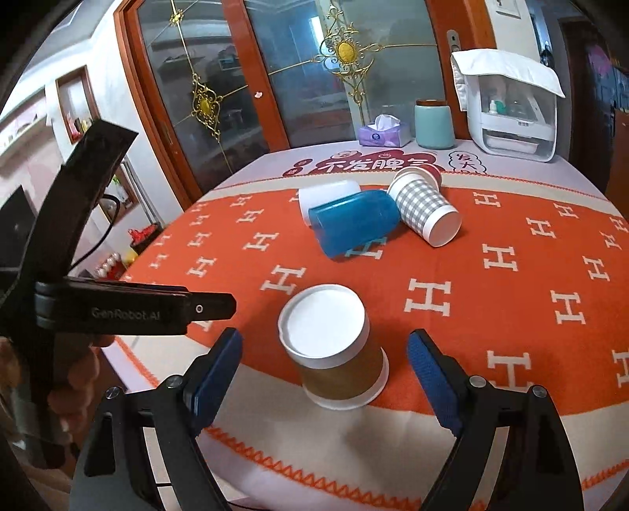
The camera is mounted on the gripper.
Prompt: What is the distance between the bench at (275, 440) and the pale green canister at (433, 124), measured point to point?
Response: 71.6 centimeters

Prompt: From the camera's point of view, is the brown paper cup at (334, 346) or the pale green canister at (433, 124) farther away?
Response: the pale green canister

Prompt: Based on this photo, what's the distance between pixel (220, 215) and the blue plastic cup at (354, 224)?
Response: 38.4 centimeters

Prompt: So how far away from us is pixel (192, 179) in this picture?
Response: 120.2 centimeters

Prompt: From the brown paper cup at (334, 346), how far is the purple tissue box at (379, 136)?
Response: 67.6 centimeters

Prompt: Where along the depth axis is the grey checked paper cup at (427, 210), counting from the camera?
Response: 25.8 centimeters

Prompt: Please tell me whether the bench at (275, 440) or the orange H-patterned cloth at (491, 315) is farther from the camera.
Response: the orange H-patterned cloth

